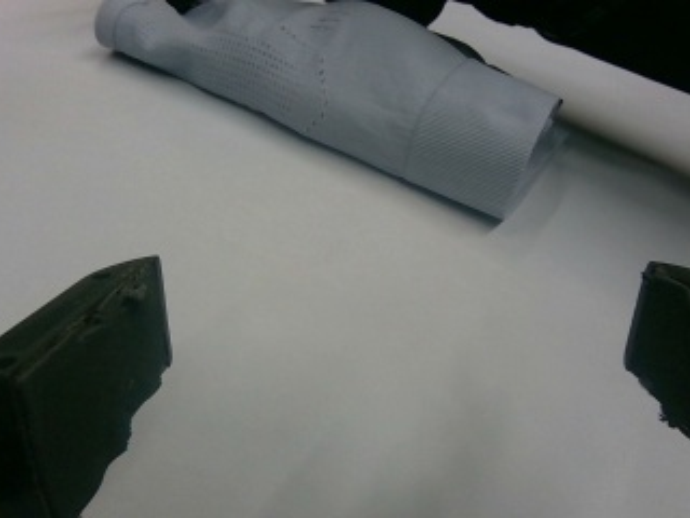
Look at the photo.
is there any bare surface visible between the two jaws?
Yes, the surface between the jaws is bare.
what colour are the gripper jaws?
Black, or very dark
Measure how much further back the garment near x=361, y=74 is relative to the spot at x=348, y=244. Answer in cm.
3.5 cm
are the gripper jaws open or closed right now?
The jaws are open, with a wide gap between them.
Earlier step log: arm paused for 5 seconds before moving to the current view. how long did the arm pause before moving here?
It paused for 5 seconds.
